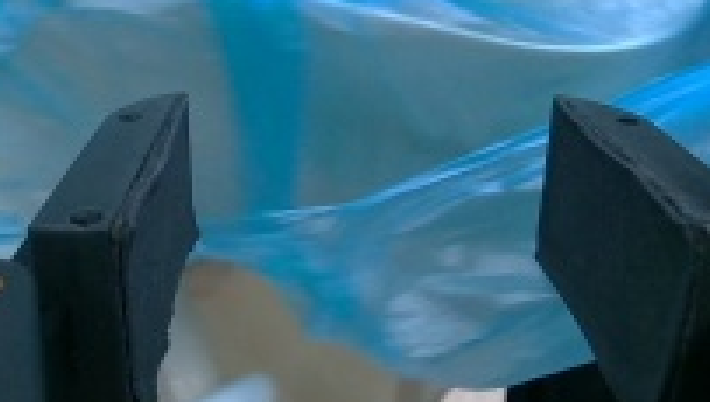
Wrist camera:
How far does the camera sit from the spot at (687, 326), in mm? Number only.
79
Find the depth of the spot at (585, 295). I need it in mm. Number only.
98
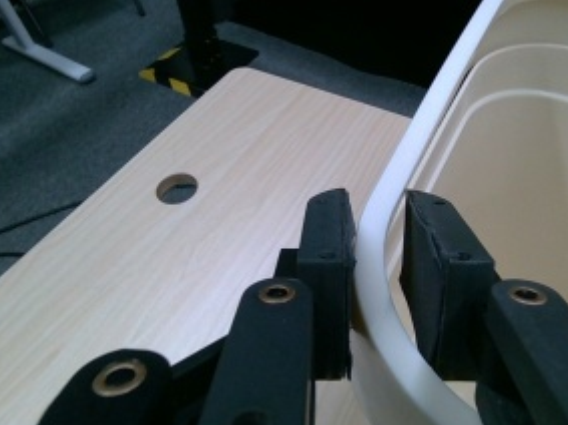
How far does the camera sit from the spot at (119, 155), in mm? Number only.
1511
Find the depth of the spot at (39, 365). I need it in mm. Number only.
423
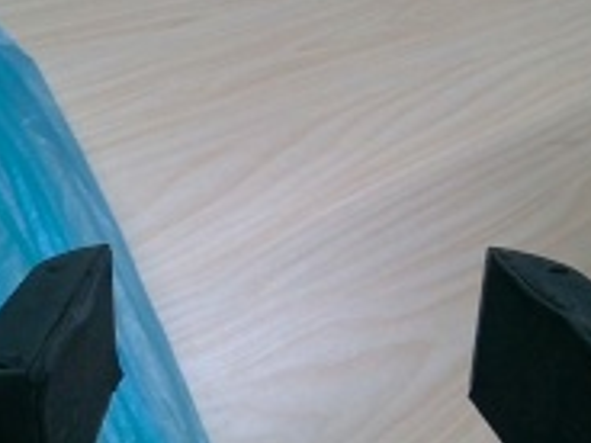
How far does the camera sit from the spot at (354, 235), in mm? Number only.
316
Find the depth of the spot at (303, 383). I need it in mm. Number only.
257
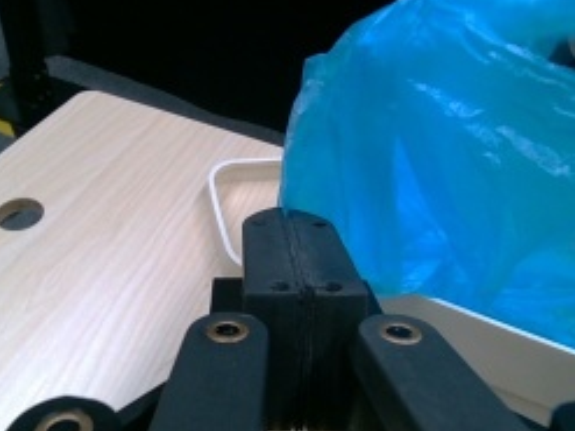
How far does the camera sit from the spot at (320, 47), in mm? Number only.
1300
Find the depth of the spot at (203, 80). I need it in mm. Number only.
1531
